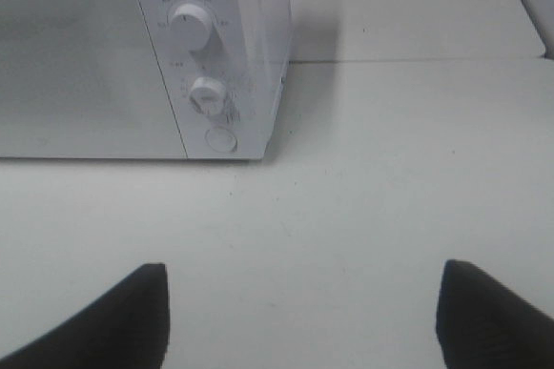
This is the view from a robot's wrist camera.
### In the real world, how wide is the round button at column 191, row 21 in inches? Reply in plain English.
The round button at column 191, row 21 has a width of 1.5 in.

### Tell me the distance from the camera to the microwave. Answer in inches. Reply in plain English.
The distance between the camera and the microwave comes out to 18.7 in.

